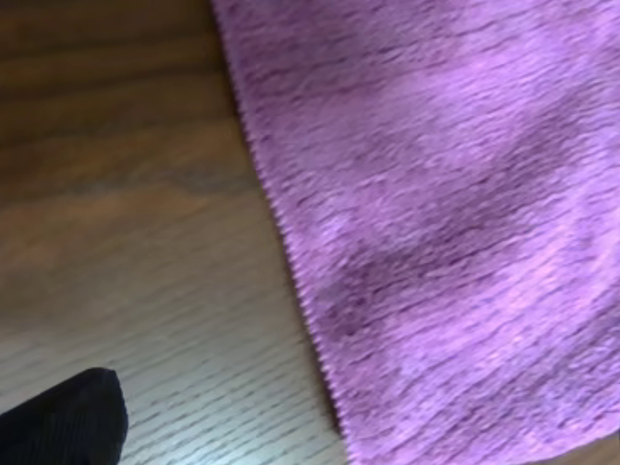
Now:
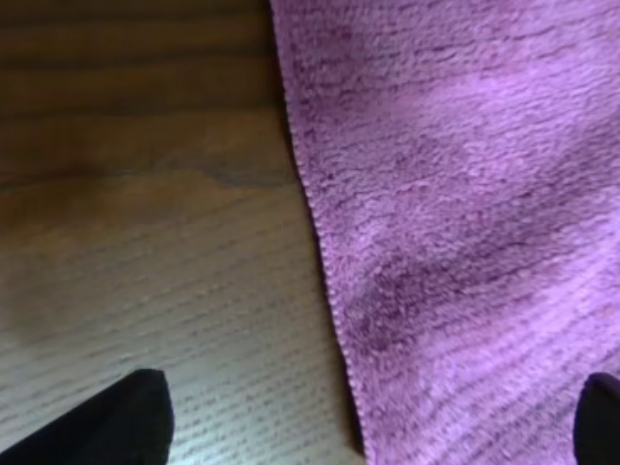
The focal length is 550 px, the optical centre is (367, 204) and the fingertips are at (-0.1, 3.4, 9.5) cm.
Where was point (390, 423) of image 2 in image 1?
[364, 403]
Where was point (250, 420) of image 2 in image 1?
[235, 411]
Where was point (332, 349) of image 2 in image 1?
[306, 338]
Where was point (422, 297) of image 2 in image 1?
[387, 283]
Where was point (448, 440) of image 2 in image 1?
[423, 416]
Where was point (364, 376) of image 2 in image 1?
[337, 360]
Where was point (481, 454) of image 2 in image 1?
[456, 428]
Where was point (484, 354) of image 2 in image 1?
[451, 333]
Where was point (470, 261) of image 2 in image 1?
[432, 247]
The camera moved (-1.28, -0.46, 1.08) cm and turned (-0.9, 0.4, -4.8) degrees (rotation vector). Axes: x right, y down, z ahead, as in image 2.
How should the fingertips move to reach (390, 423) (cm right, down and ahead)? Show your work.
In image 1: (364, 403)
Lens distortion: small
With the camera's turn undone = (364, 403) rotated by (0.9, -0.4, 4.8) degrees = (344, 392)
Disparity in x = 344 - 390 = -46 px
Pixels from centre = 344 - 367 = -23 px
Depth = (focal length × move right - pixels from centre × move ahead) / disparity = (550 × (-1.28) - (-23) × 1.08) / (-46) = (-704 - (-24.84)) / (-46) = -679.16 / (-46) = 14.8 cm
Right of the camera = (x - centre x) × depth / focal length = (390 - 367) × 14.8 / 550 = 0.6 cm
Down from the camera = (y - centre y) × depth / focal length = (423 - 204) × 14.8 / 550 = 5.9 cm
Offset = (right, down, depth) - fingertips = (0.6, 5.9, 14.8) - (-0.1, 3.4, 9.5) = (0.7, 2.5, 5.3) cm
Is that point where the fingertips would close? no
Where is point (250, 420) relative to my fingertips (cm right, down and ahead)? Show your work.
In image 1: (235, 411)
Lens distortion: small
With the camera's turn undone = (235, 411) rotated by (0.9, -0.4, 4.8) degrees = (215, 390)
Disparity in x = 215 - 250 = -35 px
Pixels from centre = 215 - 367 = -152 px
Depth = (focal length × move right - pixels from centre × move ahead) / disparity = (550 × (-1.28) - (-152) × 1.08) / (-35) = (-704 - (-164.16)) / (-35) = -539.84 / (-35) = 15.4 cm
Right of the camera = (x - centre x) × depth / focal length = (250 - 367) × 15.4 / 550 = -3.3 cm
Down from the camera = (y - centre y) × depth / focal length = (420 - 204) × 15.4 / 550 = 6.0 cm
Offset = (right, down, depth) - fingertips = (-3.3, 6.0, 15.4) - (-0.1, 3.4, 9.5) = (-3.2, 2.6, 5.9) cm
Is that point where the fingertips would close? no
